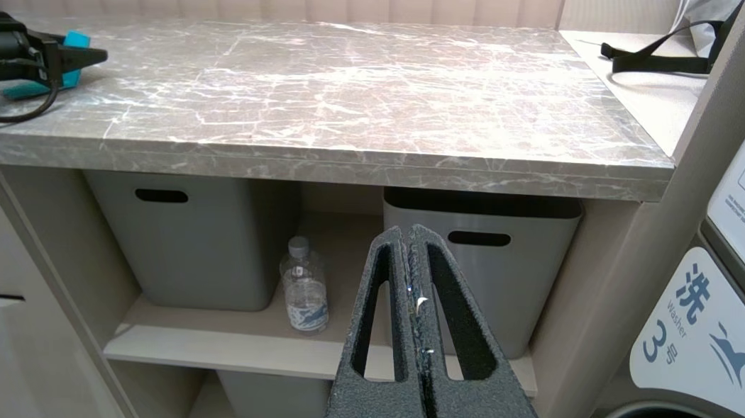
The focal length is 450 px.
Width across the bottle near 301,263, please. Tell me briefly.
Somewhere near 6.7 cm.

